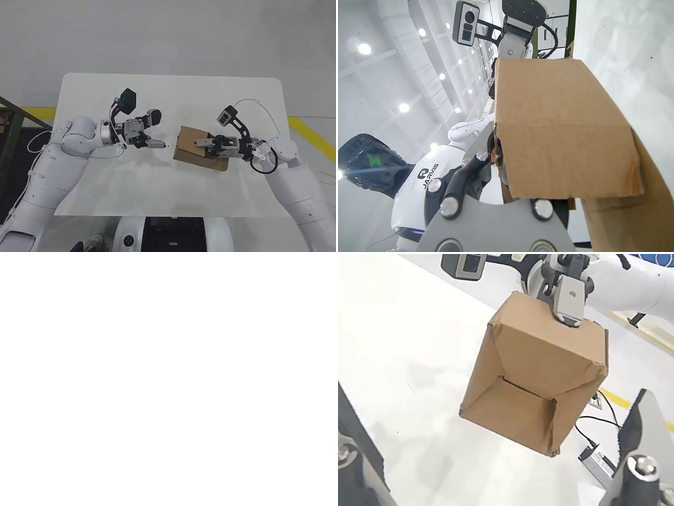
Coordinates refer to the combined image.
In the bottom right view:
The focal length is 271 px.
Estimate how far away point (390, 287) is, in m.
0.519
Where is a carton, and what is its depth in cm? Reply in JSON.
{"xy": [543, 376], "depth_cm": 17.5}
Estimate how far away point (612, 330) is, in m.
2.802
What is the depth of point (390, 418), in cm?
34.8
